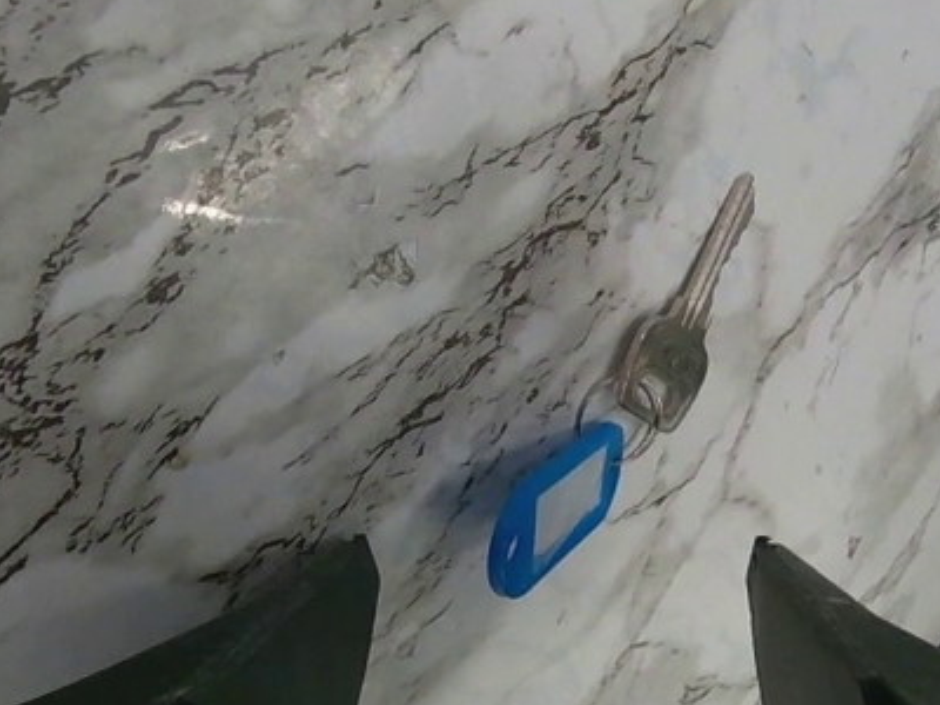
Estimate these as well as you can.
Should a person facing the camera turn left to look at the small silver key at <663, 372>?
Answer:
yes
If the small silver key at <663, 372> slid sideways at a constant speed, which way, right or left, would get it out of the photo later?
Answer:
left
